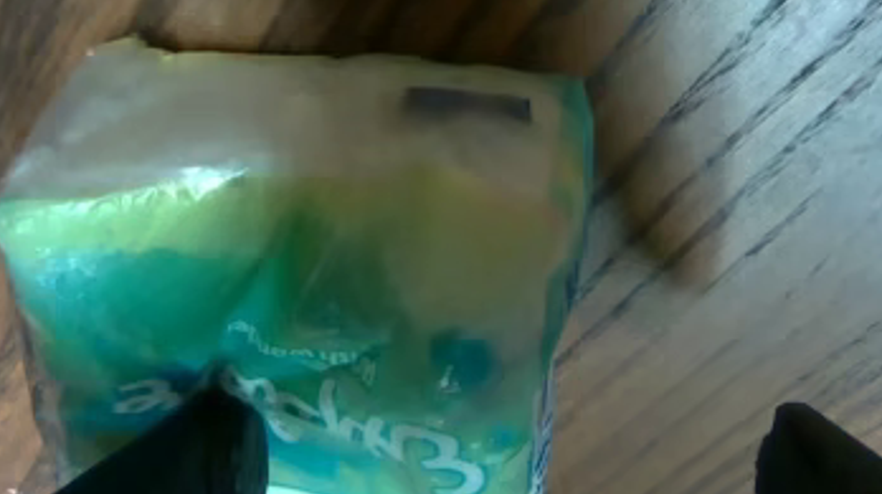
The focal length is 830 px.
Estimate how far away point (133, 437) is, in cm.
8.4
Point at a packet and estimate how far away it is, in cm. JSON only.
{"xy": [285, 224], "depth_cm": 7.3}
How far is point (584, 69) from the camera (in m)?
0.089
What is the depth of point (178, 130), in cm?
7.6
